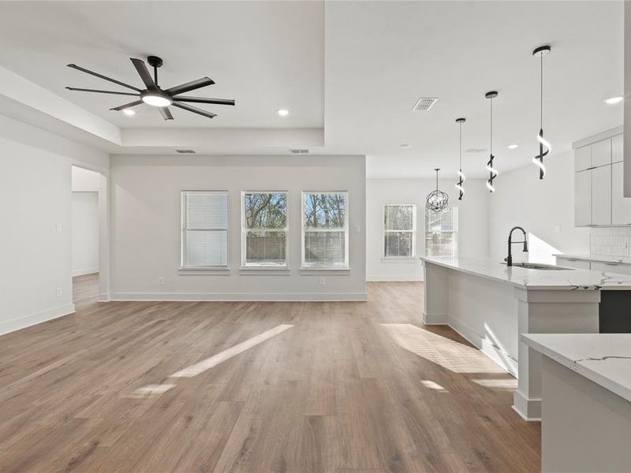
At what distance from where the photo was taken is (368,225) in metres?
8.83

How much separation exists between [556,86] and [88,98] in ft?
18.1

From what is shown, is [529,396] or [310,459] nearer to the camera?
[310,459]

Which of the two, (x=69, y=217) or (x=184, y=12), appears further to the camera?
(x=69, y=217)

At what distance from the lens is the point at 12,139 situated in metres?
4.41

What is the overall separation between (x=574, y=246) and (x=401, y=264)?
396 centimetres

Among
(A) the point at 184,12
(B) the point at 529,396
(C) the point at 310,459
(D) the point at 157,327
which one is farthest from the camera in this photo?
(D) the point at 157,327

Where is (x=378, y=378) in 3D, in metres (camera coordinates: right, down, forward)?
(0.55, 1.24, 2.81)

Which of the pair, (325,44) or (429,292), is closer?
(325,44)

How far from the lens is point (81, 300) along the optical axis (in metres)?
6.37

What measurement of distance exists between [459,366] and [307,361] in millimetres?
1463

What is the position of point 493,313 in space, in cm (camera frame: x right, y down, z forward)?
(180, 78, 321)

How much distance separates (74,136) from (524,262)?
21.8 feet

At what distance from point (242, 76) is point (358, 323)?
3.46m

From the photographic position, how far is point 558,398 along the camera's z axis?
958mm

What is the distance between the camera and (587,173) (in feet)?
16.3

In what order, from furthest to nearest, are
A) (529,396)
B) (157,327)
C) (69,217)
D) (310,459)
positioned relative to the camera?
(69,217), (157,327), (529,396), (310,459)

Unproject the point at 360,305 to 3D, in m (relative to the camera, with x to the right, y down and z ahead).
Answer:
(0.82, 1.23, 5.78)

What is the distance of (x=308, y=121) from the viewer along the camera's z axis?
5.13 meters

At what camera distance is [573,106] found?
12.0 feet

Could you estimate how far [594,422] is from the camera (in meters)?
0.86

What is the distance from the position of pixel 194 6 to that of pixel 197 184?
4056mm

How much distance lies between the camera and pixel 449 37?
239 centimetres
